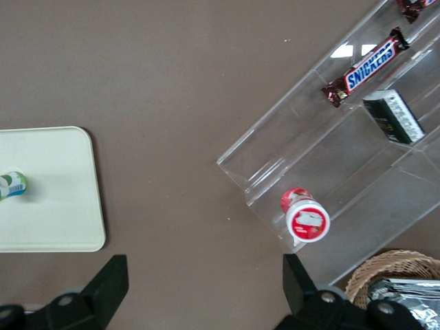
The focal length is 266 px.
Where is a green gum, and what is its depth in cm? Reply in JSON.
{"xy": [12, 184], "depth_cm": 52.2}
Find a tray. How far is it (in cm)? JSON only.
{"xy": [58, 206], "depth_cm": 55.5}
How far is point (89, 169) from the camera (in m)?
0.533
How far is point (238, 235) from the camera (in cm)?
53.9
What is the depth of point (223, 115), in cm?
49.4
